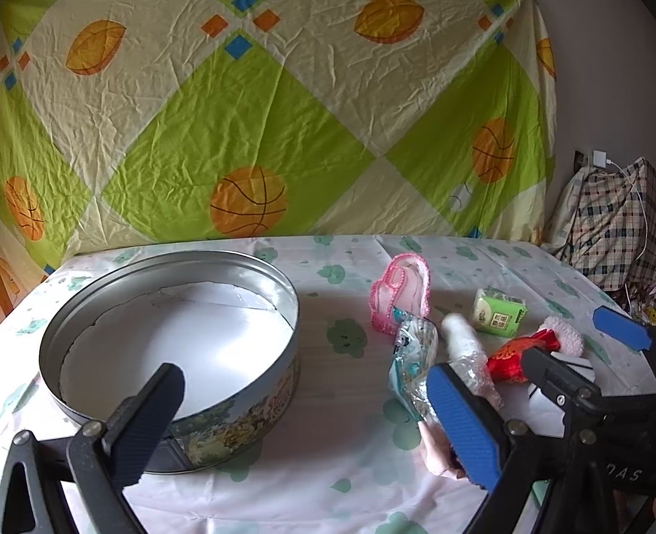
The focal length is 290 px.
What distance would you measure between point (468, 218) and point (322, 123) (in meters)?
0.40

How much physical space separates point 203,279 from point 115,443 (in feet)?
1.10

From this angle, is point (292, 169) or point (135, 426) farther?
point (292, 169)

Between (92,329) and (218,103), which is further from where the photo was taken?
(218,103)

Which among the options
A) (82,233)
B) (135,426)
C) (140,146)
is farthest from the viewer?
(82,233)

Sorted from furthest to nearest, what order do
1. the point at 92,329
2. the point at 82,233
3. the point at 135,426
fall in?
the point at 82,233 > the point at 92,329 > the point at 135,426

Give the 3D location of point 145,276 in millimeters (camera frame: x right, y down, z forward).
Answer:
(-244, 11, 336)

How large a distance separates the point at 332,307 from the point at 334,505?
247 millimetres

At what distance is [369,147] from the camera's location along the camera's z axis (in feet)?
1.69

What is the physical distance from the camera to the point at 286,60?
40.9 cm

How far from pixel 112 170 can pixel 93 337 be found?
34.5 centimetres

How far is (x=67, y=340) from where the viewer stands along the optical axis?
219 mm

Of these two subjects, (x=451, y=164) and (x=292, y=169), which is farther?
(x=451, y=164)

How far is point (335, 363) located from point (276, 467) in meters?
0.12

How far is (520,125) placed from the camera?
536mm

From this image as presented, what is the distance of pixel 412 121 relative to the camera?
0.50 meters

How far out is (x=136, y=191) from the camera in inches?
17.91

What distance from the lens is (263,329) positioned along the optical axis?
1.015 feet

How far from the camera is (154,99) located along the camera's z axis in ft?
1.27

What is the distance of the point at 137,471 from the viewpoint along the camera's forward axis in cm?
5.6

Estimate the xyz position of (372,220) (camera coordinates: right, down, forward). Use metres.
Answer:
(0.094, -0.098, 0.607)

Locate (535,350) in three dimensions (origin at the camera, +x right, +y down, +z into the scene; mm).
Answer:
(110, 42, 121)

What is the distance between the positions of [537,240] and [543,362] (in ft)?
2.37
